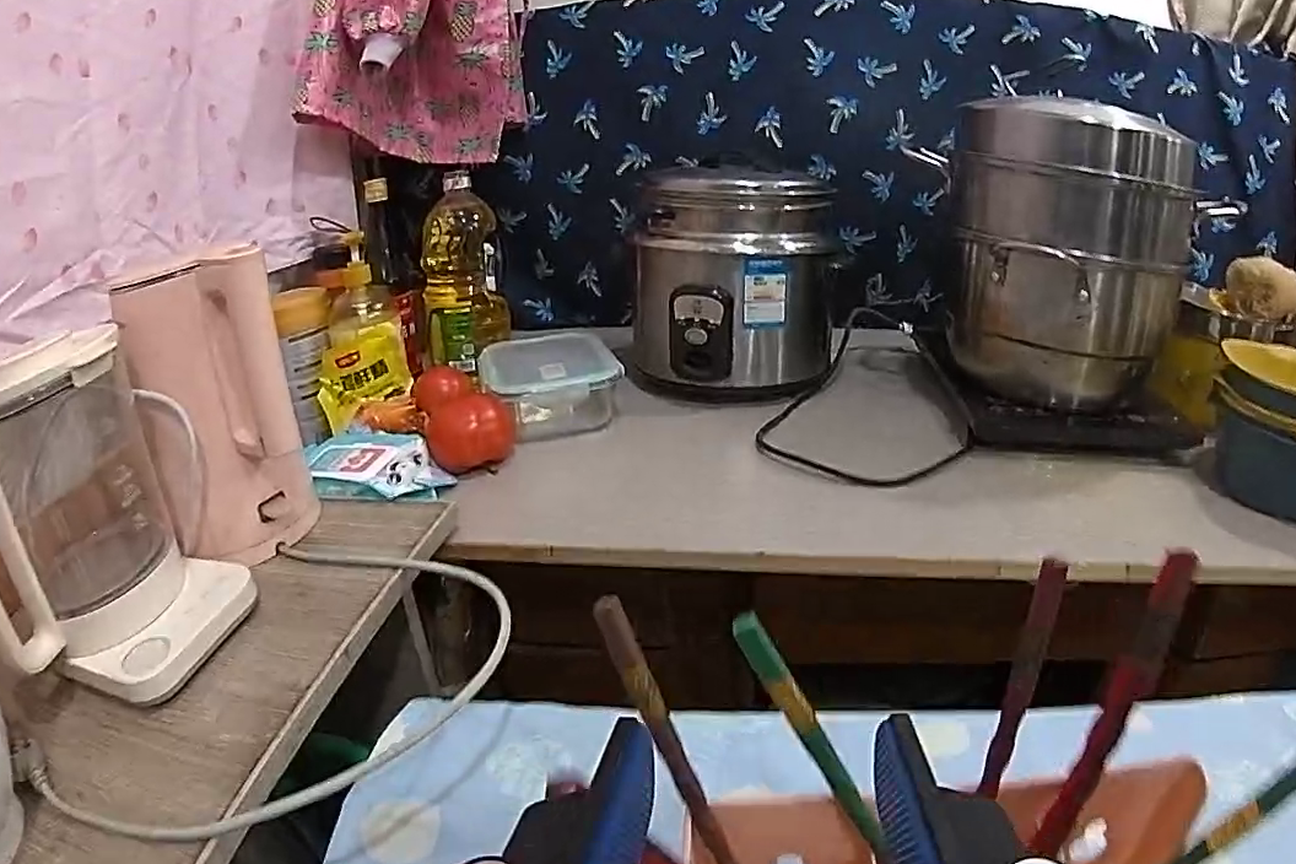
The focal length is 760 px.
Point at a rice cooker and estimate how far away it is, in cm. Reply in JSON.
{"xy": [735, 248], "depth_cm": 76.6}
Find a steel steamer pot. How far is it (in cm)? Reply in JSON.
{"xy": [1076, 198], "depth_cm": 63.4}
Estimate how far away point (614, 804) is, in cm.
9.6
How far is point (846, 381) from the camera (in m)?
0.95
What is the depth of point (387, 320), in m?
0.72
